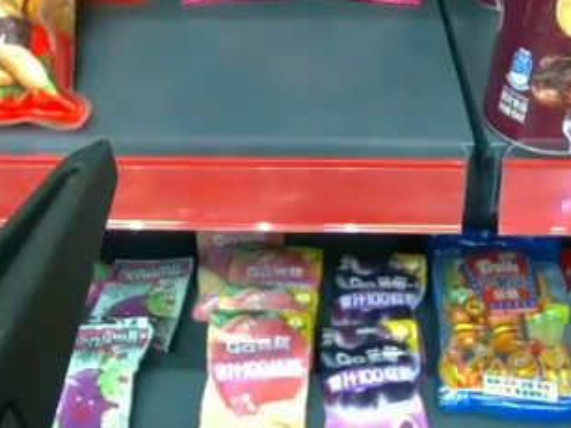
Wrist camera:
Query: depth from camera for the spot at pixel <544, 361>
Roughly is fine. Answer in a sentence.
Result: The depth of the spot at pixel <544, 361> is 640mm.
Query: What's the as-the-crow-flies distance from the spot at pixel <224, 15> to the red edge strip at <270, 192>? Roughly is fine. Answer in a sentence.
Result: The distance separating the spot at pixel <224, 15> and the red edge strip at <270, 192> is roughly 171mm.
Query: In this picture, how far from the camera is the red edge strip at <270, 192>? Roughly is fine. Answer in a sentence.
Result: The camera's distance to the red edge strip at <270, 192> comes out to 308mm.
